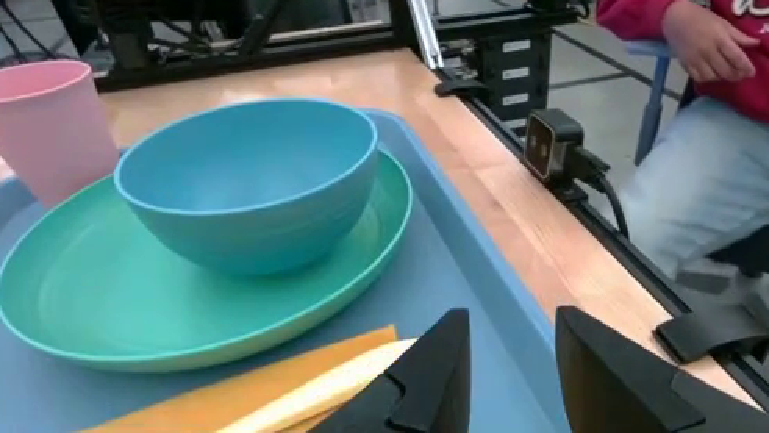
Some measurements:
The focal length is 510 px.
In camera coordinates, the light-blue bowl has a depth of 367mm.
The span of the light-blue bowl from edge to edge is 134mm.
